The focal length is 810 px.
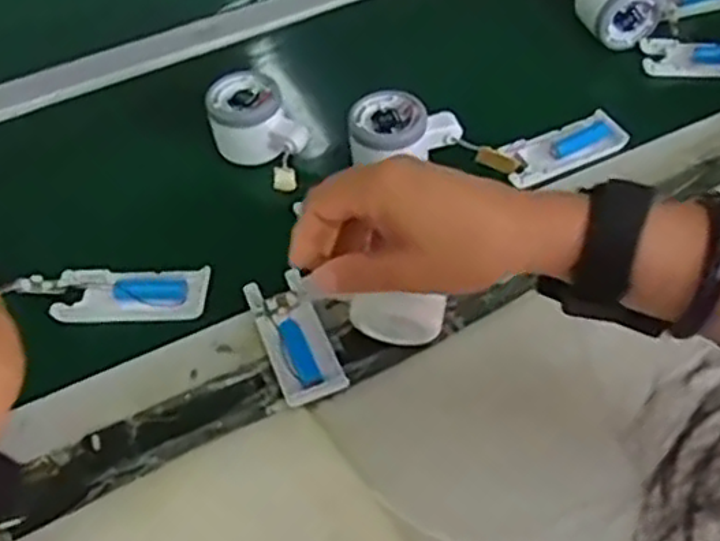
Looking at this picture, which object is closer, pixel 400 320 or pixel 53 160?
pixel 400 320

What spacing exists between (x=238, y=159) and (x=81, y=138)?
0.23m

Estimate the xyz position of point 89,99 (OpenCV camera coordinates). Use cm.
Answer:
(-25.4, -16.1, 76.6)

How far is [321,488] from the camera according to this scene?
0.46 m

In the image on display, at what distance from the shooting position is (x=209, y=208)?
2.629ft

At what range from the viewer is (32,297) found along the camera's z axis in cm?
55.2

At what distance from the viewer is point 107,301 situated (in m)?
0.56

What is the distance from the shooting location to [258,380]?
51.6 centimetres

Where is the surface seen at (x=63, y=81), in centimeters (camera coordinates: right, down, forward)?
(-27.6, -17.6, 76.1)

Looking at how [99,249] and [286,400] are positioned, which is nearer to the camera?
[286,400]

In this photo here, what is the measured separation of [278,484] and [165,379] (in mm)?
110

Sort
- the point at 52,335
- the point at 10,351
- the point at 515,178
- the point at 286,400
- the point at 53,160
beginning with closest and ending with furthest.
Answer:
1. the point at 10,351
2. the point at 286,400
3. the point at 52,335
4. the point at 515,178
5. the point at 53,160

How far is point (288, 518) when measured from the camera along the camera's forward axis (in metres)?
0.45

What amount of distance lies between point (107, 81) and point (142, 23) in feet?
1.12

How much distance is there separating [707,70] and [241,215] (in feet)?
1.45

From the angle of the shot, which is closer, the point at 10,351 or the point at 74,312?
the point at 10,351

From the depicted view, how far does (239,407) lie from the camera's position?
0.50 m

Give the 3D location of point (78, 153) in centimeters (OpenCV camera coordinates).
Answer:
(-27.3, -11.3, 79.4)

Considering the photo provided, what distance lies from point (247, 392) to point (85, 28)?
722 millimetres

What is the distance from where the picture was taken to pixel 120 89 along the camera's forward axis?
75.8 centimetres

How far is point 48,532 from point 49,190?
446mm

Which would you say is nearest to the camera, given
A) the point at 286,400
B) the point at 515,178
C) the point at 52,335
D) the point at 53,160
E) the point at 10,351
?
the point at 10,351

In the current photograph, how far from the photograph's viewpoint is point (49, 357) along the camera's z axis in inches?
21.42
